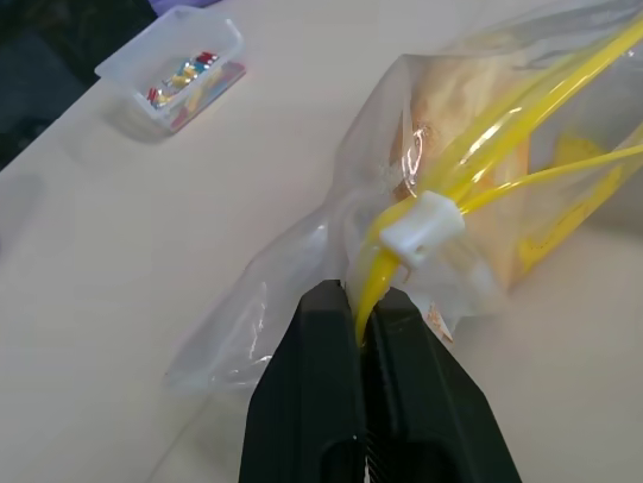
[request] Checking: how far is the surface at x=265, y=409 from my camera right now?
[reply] Somewhere near 6 centimeters.
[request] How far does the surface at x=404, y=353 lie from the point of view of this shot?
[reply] About 7 centimeters.
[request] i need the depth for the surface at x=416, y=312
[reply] 7 centimeters or so.
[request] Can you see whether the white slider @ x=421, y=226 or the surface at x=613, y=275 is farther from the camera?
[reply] the surface at x=613, y=275
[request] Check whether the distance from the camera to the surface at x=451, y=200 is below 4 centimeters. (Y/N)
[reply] N
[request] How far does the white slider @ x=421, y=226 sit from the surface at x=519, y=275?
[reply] About 13 centimeters.
